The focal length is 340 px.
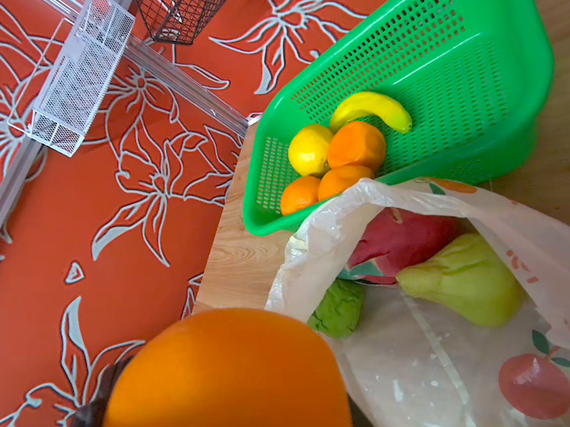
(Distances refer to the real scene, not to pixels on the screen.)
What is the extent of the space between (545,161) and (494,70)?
0.13 meters

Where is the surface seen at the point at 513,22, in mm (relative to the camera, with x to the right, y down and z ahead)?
(193, -157, 338)

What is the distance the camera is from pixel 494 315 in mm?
301

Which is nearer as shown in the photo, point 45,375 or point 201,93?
point 45,375

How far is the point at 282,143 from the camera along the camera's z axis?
61.7 cm

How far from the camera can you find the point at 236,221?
2.414 ft

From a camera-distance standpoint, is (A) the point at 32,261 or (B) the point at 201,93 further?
(B) the point at 201,93

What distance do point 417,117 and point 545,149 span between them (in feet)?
0.49

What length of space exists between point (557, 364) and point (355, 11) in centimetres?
51.7

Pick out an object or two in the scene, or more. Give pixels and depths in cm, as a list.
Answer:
- orange (222, 417): 7.0 cm
- pink dragon fruit (403, 235): 34.3 cm
- pale green fruit (465, 281): 30.3 cm

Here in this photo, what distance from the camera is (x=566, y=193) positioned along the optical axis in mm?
340

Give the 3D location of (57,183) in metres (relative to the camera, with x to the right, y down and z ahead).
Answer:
(-0.456, -0.057, 0.600)

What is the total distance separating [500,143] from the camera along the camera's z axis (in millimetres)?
297

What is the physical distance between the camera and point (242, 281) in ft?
2.06

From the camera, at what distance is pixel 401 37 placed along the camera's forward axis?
1.605 feet

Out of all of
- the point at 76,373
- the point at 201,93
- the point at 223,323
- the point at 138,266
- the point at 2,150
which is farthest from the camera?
the point at 201,93

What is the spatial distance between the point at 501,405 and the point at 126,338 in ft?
2.06

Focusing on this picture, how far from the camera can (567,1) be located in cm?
41.3
